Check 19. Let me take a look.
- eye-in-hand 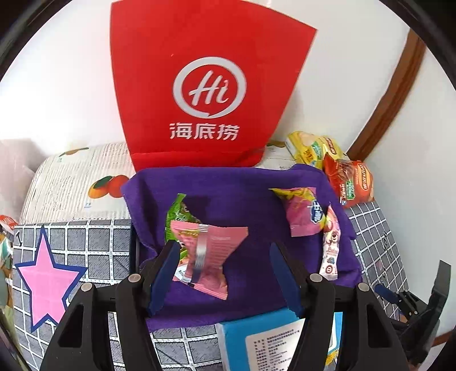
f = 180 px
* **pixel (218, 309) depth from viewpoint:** 18.4cm
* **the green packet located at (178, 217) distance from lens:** 18.4cm
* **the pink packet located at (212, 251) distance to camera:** 16.8cm
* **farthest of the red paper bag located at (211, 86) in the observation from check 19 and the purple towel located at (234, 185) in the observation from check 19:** The purple towel
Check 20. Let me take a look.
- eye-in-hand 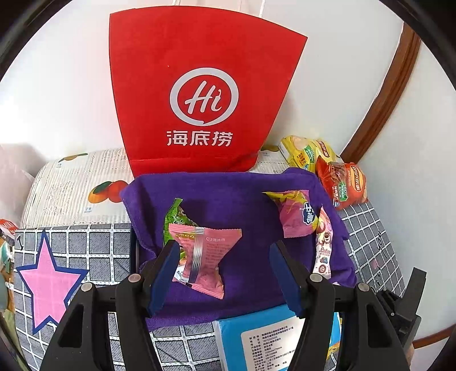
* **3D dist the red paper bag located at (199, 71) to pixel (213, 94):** 3.5cm
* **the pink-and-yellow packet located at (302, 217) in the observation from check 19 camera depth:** 22.4cm
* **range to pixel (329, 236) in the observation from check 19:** 23.4cm
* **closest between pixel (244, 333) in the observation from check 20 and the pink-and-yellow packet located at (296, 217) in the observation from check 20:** Pixel (244, 333) in the observation from check 20
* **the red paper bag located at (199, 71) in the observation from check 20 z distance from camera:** 15.5cm
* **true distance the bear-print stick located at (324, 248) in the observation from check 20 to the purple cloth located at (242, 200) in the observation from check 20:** 15.9cm
